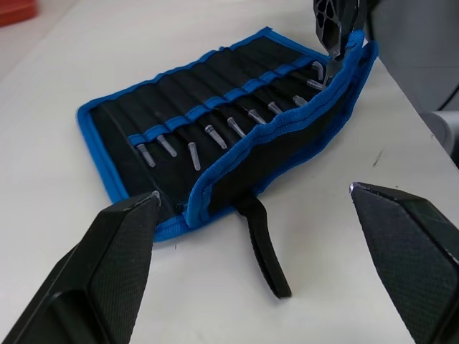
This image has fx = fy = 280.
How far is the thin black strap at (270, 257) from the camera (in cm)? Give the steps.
Physical span ≈ 6.1 cm
Edge pixels: (244, 195), (287, 297)
Span in the image = sqrt((287 - 244)^2 + (297 - 195)^2) = 111 px
Distance from the camera = focal length * physical span / span in the image = 280 * 6.1 / 111 = 15.4 cm
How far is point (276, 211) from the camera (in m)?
0.168
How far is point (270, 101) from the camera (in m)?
0.222
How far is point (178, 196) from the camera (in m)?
0.175
